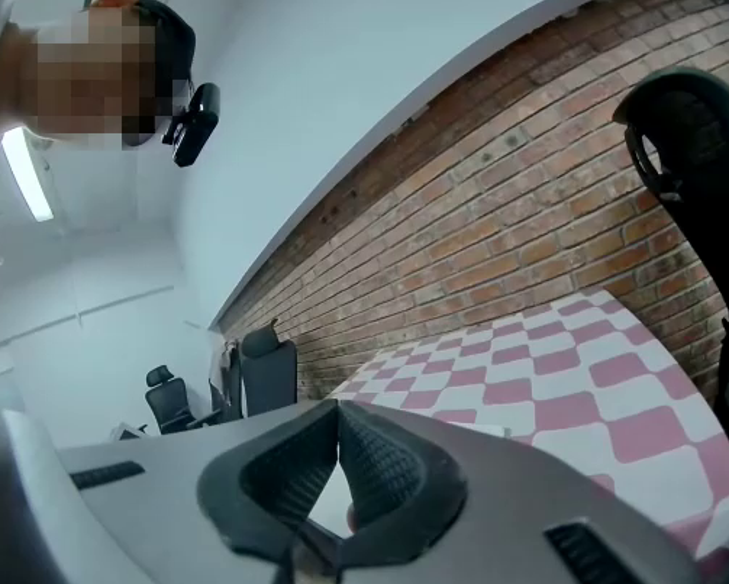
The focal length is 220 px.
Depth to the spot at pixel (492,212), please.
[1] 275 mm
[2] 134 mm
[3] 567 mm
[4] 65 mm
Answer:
3
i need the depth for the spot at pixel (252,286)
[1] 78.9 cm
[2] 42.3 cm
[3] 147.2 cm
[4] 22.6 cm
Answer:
3
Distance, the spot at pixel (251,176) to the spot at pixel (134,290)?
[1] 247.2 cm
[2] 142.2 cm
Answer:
1
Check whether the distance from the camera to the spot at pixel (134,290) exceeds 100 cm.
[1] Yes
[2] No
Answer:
1
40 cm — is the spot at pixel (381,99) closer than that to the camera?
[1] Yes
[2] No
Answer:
2
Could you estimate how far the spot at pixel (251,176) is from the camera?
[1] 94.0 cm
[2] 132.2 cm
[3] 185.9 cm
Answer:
1
